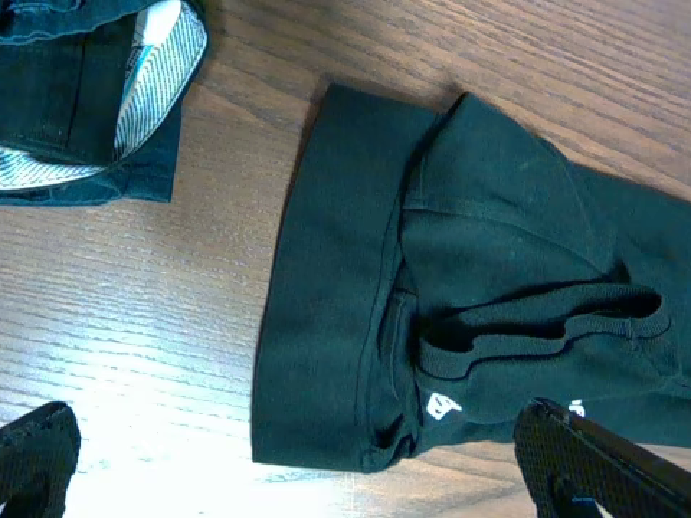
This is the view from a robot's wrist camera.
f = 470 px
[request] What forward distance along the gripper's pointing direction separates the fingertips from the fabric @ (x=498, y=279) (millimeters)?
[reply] 165 millimeters
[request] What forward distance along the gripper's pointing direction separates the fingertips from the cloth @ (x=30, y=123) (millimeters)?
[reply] 101 millimeters
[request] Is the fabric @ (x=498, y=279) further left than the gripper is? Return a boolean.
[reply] false
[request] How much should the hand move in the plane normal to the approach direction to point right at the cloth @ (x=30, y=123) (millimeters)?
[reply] left by 96 millimeters and up by 43 millimeters
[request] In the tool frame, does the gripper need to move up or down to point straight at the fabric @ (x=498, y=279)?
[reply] down
